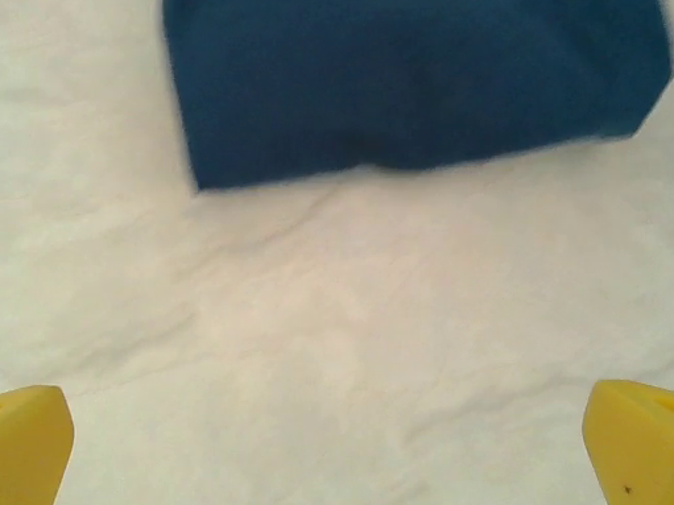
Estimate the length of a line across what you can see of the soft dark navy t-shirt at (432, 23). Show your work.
True size ≈ 23.8 cm
Opposite edges: (170, 48), (658, 2)
Size in the image = √((658 − 170)² + (48 − 2)²) = 490 px
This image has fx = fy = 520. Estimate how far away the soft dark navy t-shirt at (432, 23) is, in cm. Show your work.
Distance from the camera = focal length × true size / size in the image = 520 × 23.8 / 490 = 25.3 cm
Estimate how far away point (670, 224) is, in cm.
28.0
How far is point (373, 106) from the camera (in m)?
0.247
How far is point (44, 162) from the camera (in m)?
0.273
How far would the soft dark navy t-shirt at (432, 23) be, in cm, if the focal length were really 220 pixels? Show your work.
Distance from the camera = focal length × true size / size in the image = 220 × 23.8 / 490 = 10.7 cm
